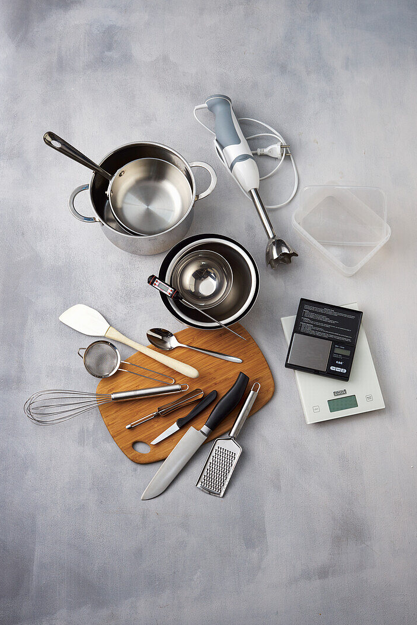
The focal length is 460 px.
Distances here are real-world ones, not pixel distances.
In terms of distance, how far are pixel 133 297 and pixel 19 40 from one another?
0.77m

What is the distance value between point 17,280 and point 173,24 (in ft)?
2.57

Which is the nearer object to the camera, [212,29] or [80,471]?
[80,471]

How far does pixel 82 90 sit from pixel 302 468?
3.53 ft

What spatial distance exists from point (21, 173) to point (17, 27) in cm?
42

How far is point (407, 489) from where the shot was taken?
1.01 meters

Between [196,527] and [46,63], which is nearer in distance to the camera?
[196,527]

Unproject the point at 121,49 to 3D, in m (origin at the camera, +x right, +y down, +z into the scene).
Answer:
(-0.23, -0.69, 1.20)

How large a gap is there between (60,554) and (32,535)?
3.0 inches

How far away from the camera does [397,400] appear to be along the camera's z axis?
1037mm

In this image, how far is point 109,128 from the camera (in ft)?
3.82

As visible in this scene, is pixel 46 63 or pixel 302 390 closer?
pixel 302 390

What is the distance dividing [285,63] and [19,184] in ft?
2.47

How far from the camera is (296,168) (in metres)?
1.14

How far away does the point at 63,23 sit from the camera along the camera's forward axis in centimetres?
122

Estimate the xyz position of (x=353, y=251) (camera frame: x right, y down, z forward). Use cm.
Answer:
(34, -14, 109)

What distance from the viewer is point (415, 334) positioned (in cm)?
107

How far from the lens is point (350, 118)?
1172mm

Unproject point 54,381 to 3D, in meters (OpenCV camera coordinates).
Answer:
(-0.35, 0.16, 1.05)

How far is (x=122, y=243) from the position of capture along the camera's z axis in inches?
39.2

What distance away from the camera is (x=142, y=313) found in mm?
1071
